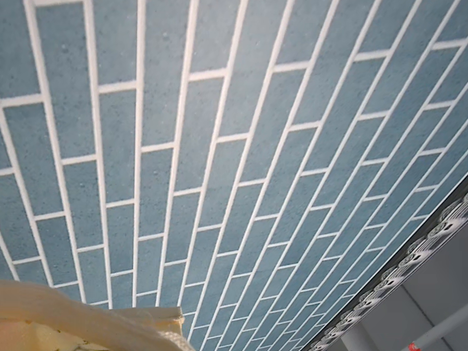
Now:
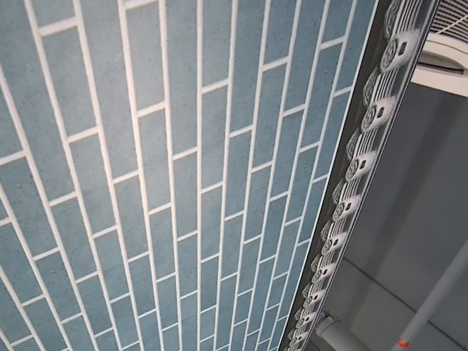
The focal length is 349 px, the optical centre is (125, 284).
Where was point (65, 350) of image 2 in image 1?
[129, 271]
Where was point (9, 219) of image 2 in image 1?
[135, 83]
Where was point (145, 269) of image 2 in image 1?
[250, 202]
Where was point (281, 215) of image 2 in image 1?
[418, 178]
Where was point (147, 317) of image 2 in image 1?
[225, 258]
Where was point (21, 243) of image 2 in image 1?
[135, 123]
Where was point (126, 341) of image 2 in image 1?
[192, 278]
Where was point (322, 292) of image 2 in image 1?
[397, 280]
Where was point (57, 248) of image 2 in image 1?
[172, 144]
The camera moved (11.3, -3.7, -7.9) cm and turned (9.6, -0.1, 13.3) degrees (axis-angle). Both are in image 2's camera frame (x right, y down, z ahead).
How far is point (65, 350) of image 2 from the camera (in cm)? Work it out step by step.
In image 1: (129, 271)
Lens distortion: small
With the camera's turn undone = (129, 271) rotated by (-9.6, 0.1, -13.3) degrees = (133, 329)
Parallax in x = 133 - 65 = 68 px
Pixels from centre = 133 - 125 = 8 px
Depth = (focal length × move right - pixels from centre × move ahead) / parallax = (349 × 11.3 - 8 × (-7.9)) / 68 = (3943.7 - (-63.2)) / 68 = 4006.9 / 68 = 58.9 cm
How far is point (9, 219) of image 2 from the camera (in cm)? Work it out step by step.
In image 1: (135, 83)
Lens distortion: small, but non-square pixels can throw off triangulation
Depth ≈ 40.7 cm
